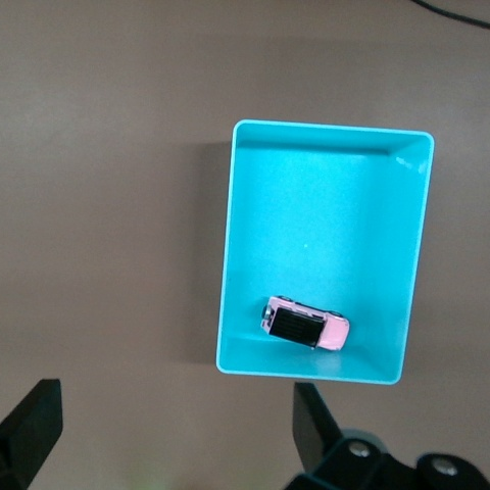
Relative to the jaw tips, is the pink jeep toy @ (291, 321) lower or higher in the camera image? higher
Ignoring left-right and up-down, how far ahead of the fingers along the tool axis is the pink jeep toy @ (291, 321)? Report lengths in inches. 15
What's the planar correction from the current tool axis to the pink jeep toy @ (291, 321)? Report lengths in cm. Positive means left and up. -13, -9
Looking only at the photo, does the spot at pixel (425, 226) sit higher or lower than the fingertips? higher
